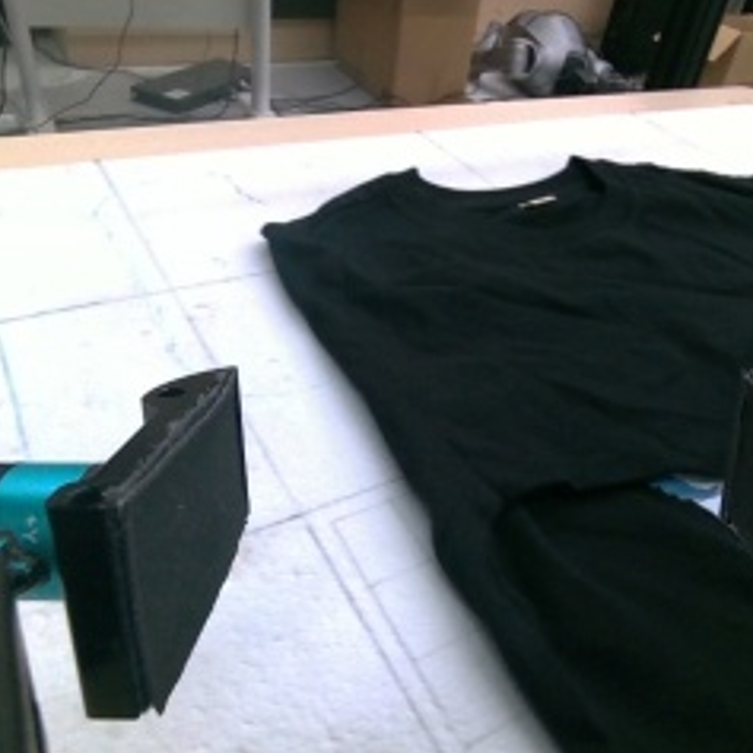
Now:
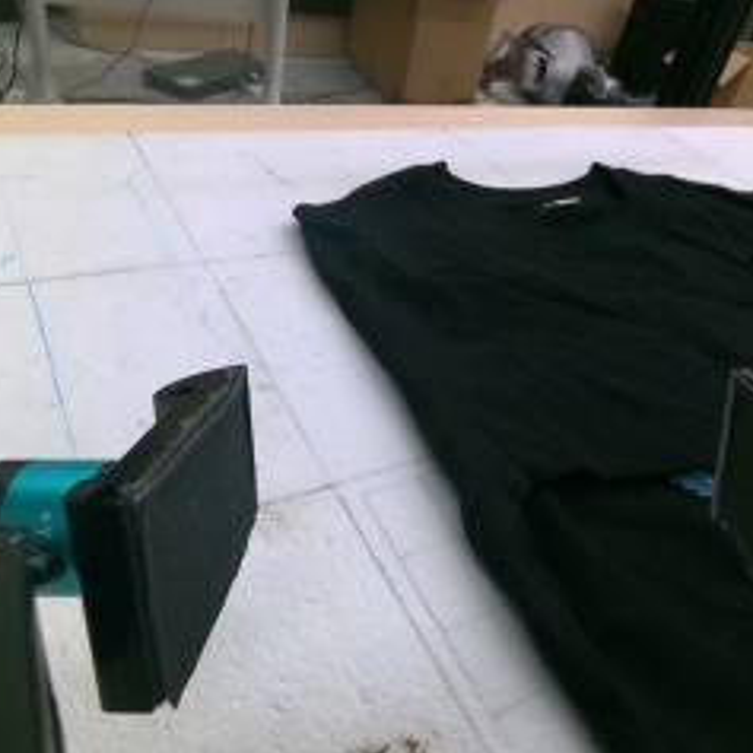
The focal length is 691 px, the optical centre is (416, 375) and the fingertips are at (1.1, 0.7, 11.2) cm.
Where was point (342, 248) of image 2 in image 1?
[311, 265]
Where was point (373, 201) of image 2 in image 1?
[343, 214]
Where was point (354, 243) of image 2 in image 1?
[323, 259]
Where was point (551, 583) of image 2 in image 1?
[523, 603]
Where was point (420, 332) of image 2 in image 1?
[391, 348]
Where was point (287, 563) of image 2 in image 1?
[254, 600]
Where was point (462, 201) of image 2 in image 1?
[435, 207]
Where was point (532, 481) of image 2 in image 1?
[503, 497]
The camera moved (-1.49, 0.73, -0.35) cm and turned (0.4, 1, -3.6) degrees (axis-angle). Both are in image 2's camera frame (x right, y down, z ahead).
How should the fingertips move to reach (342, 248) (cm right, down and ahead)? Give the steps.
Match in image 1: (311, 265)
Lens distortion: small
Corrected for the turn = (311, 265) rotated by (-0.4, -1, 3.6) degrees = (306, 263)
Shift in x = 306 - 342 = -36 px
Pixels from centre = 306 - 416 = -110 px
Depth = (focal length × move right - pixels from centre × move ahead) / shift = (691 × (-1.49) - (-110) × (-0.35)) / (-36) = (-1029.59 - 38.5) / (-36) = -1068.09 / (-36) = 29.7 cm
Right of the camera = (x - centre x) × depth / focal length = (342 - 416) × 29.7 / 691 = -3.2 cm
Down from the camera = (y - centre y) × depth / focal length = (248 - 375) × 29.7 / 691 = -5.5 cm
Offset = (right, down, depth) - fingertips = (-3.2, -5.5, 29.7) - (1.1, 0.7, 11.2) = (-4.3, -6.2, 18.5) cm
Between the fingers? no
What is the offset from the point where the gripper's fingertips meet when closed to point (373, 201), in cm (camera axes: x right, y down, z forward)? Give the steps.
Match in image 1: (343, 214)
Lens distortion: small
Corrected for the turn = (343, 214) rotated by (-0.4, -1, 3.6) degrees = (341, 214)
Shift in x = 341 - 373 = -32 px
Pixels from centre = 341 - 416 = -75 px
Depth = (focal length × move right - pixels from centre × move ahead) / shift = (691 × (-1.49) - (-75) × (-0.35)) / (-32) = (-1029.59 - 26.25) / (-32) = -1055.84 / (-32) = 33.0 cm
Right of the camera = (x - centre x) × depth / focal length = (373 - 416) × 33.0 / 691 = -2.1 cm
Down from the camera = (y - centre y) × depth / focal length = (201 - 375) × 33.0 / 691 = -8.3 cm
Offset = (right, down, depth) - fingertips = (-2.1, -8.3, 33.0) - (1.1, 0.7, 11.2) = (-3.2, -9.0, 21.8) cm
Between the fingers? no
